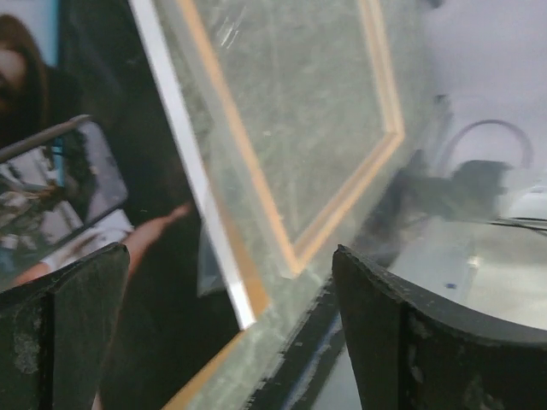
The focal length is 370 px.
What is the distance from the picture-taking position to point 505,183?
0.553 m

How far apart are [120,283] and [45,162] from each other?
13.9cm

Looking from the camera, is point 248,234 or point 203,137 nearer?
point 203,137

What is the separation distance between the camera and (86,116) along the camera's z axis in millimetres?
244

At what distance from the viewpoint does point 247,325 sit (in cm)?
38.8

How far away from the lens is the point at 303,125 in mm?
442

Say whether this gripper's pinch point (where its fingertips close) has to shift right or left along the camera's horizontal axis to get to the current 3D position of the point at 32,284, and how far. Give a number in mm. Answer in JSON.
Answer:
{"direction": "left", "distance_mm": 46}

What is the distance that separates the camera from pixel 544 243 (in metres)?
1.127

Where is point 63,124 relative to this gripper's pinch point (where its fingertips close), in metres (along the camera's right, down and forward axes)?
(-0.121, -0.072, 0.085)

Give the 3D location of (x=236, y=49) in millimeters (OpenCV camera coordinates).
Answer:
(-36, -149, 352)

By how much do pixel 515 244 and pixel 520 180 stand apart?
0.743 meters

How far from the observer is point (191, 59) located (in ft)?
1.025

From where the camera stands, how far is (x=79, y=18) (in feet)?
0.774

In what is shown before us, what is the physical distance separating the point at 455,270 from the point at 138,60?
0.941 meters

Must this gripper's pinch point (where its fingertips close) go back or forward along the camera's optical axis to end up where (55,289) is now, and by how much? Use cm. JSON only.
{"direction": "back", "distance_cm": 5.9}

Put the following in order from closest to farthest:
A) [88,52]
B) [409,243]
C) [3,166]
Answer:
[3,166] → [88,52] → [409,243]

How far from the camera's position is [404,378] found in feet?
0.279

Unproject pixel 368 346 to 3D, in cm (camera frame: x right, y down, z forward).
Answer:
(2.7, 4.1, 10.8)

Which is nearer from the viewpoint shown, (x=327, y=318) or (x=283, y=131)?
(x=283, y=131)

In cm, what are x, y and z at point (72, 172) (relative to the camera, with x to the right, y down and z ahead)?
(-13.7, -2.2, 23.9)

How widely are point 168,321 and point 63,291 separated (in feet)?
0.765

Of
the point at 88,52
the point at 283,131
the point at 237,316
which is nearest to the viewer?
the point at 88,52

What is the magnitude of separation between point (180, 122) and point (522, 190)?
482 millimetres

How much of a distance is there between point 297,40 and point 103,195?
285 mm

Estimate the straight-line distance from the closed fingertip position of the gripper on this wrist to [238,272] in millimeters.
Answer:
232

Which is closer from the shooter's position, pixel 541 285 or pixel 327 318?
pixel 327 318

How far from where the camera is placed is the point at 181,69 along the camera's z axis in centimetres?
30.6
